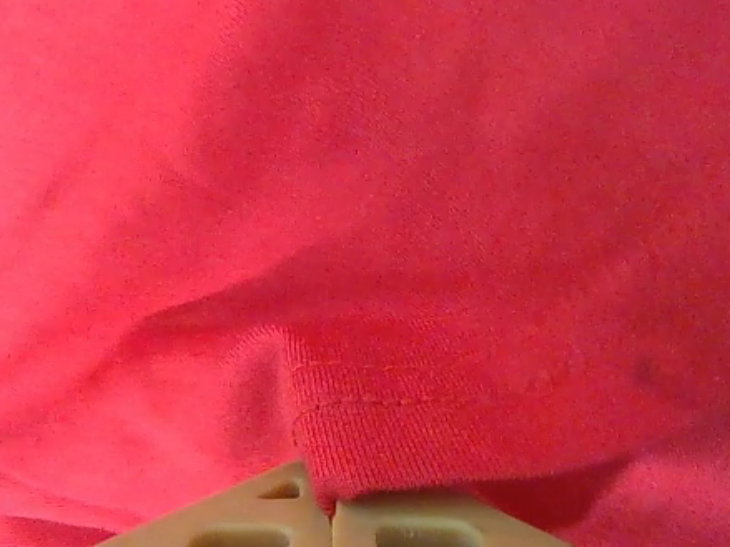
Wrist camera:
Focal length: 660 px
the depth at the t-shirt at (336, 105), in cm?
Roughly 10.2 centimeters
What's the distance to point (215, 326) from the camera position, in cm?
Roughly 12.1 centimeters
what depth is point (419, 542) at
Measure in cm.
Roughly 7.4 centimeters
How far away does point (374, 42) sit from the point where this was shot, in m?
Roughly 0.097 meters
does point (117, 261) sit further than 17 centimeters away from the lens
No
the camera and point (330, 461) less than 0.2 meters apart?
Yes
